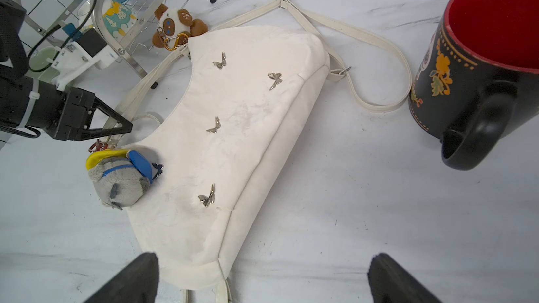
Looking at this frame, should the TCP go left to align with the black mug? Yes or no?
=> no
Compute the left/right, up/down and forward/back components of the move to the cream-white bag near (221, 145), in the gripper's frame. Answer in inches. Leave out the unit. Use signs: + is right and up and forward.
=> (-2.2, -1.7, 7.2)
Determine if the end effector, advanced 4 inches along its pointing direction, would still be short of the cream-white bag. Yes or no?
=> yes
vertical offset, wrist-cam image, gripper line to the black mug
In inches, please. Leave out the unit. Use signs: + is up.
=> 3.7
